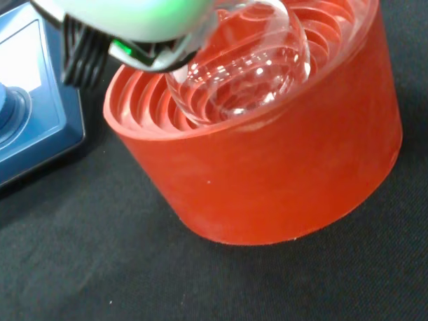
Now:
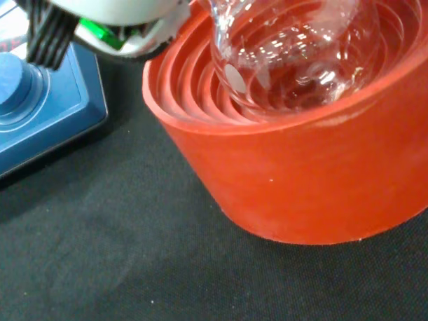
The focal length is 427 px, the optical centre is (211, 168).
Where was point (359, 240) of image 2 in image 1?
[294, 239]
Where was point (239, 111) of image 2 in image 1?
[192, 126]
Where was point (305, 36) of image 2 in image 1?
[244, 59]
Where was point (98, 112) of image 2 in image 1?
[75, 134]
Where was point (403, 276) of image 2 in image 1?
[329, 269]
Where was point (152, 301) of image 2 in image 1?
[110, 302]
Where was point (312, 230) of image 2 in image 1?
[252, 231]
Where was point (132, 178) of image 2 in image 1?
[103, 193]
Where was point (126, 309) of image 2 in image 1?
[86, 310]
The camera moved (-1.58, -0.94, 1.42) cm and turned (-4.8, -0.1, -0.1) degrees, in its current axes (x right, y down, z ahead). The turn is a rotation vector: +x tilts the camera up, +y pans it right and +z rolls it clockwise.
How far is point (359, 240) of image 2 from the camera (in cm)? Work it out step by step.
Same point in image 1: (294, 239)
Lens distortion: small
Without the rotation = (294, 239) rotated by (4.8, 0.1, 0.1) degrees = (294, 203)
Shift in x = 294 - 359 = -65 px
Pixels from centre = 294 - 211 = 83 px
Depth = (focal length × move right - pixels from centre × move ahead) / shift = (427 × (-1.58) - 83 × 1.42) / (-65) = (-674.66 - 117.86) / (-65) = -792.52 / (-65) = 12.2 cm
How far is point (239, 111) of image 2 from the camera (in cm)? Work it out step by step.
Same point in image 1: (192, 126)
Lens distortion: small
Without the rotation = (192, 126) rotated by (4.8, 0.1, 0.1) degrees = (193, 89)
Shift in x = 193 - 239 = -46 px
Pixels from centre = 193 - 211 = -18 px
Depth = (focal length × move right - pixels from centre × move ahead) / shift = (427 × (-1.58) - (-18) × 1.42) / (-46) = (-674.66 - (-25.56)) / (-46) = -649.1 / (-46) = 14.1 cm
